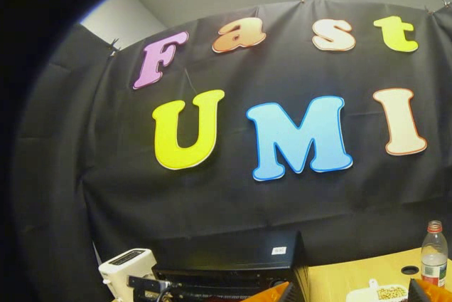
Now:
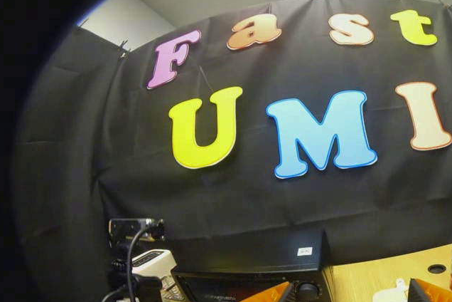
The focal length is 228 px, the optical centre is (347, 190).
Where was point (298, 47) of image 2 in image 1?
[281, 51]
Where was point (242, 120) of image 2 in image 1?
[223, 122]
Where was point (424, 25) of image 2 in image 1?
[406, 32]
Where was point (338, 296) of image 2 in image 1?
[313, 295]
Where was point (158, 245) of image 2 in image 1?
[139, 244]
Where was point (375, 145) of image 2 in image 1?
[351, 150]
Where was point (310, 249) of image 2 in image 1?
[284, 248]
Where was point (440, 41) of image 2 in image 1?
[420, 48]
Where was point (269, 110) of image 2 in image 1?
[249, 113]
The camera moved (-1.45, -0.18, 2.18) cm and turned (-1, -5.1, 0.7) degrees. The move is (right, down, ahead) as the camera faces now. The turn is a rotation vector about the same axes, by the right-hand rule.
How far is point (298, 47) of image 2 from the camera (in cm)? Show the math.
Match in image 1: (281, 51)
Lens distortion: too large to triangulate
Depth: about 67.3 cm
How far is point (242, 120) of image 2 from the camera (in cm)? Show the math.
Match in image 1: (223, 122)
Lens distortion: too large to triangulate
Depth: about 67.6 cm
